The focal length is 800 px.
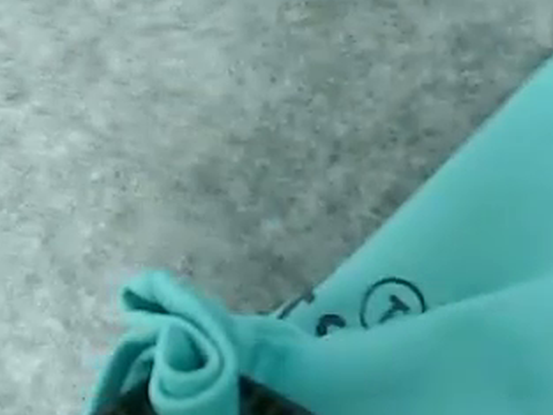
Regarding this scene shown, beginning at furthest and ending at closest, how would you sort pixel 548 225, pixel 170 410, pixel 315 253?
pixel 315 253, pixel 548 225, pixel 170 410

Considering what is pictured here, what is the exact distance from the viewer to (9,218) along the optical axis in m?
0.179

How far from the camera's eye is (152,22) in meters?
0.174

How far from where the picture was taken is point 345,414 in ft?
0.420

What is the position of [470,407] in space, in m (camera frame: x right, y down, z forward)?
(0.031, 0.032, 0.126)

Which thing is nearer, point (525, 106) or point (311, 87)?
point (525, 106)

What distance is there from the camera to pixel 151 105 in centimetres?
17.2

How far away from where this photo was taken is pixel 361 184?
159 millimetres

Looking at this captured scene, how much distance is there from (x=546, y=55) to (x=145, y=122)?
81mm

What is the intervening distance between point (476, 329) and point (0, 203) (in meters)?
0.110

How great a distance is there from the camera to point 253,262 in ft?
0.534

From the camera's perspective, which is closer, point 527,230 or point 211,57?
point 527,230

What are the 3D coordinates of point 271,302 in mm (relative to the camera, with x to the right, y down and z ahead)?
(-1, 19, 161)

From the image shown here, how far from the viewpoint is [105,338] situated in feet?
0.556

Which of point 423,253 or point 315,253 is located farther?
point 315,253

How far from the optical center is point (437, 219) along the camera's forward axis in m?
0.136

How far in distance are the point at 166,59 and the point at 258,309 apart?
0.188 ft

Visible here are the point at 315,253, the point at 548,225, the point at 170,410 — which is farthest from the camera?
the point at 315,253

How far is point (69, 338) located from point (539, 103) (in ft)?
0.349

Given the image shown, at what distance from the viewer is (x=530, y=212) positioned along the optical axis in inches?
5.30

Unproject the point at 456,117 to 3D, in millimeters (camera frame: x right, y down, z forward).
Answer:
(34, -17, 155)

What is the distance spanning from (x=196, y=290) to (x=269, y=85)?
0.045 meters

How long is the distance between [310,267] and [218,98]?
1.60 inches
